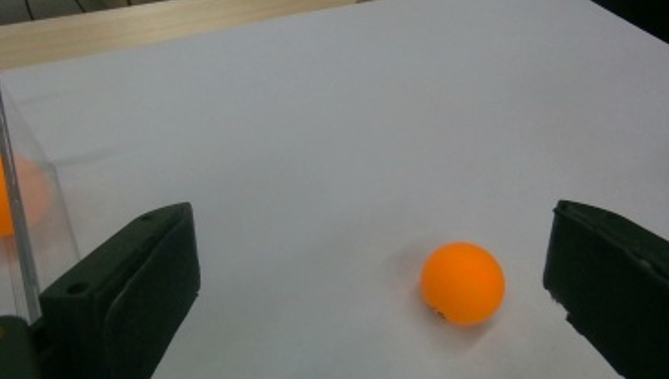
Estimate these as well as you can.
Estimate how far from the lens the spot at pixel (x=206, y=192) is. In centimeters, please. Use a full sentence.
The range from the camera to the spot at pixel (x=206, y=192) is 23.6 cm.
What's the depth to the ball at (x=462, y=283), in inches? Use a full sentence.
Seen from the camera, the ball at (x=462, y=283) lies at a depth of 7.1 in.
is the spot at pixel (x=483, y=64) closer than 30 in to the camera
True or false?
True
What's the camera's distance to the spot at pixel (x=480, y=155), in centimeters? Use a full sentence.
Looking through the camera, the spot at pixel (x=480, y=155) is about 28.8 cm away.
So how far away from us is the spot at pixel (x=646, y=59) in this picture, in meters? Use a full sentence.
From the viewpoint of this photo, the spot at pixel (x=646, y=59) is 0.418 m away.
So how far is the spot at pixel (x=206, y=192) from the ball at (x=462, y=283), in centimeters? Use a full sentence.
The distance of the spot at pixel (x=206, y=192) from the ball at (x=462, y=283) is about 15.1 cm.
